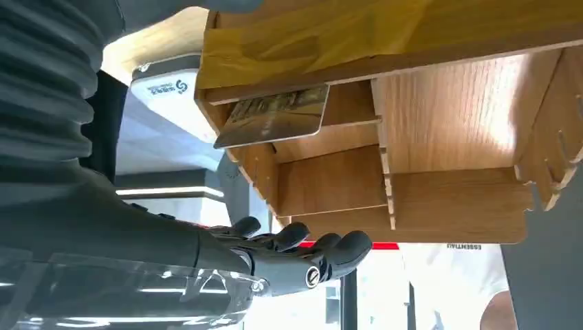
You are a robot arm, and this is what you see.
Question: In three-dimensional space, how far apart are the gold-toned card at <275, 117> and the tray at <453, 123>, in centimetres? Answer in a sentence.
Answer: The 3D distance between the gold-toned card at <275, 117> and the tray at <453, 123> comes to 14.3 centimetres.

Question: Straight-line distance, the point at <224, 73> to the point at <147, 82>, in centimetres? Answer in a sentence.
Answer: The segment joining the point at <224, 73> and the point at <147, 82> has a length of 10.4 centimetres.

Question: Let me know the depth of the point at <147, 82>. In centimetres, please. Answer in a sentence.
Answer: The range from the camera to the point at <147, 82> is 23.9 centimetres.

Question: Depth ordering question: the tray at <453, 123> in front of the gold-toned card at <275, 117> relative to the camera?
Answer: no

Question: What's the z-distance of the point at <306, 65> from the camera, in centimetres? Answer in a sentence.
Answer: In this image, the depth of the point at <306, 65> is roughly 15.6 centimetres.

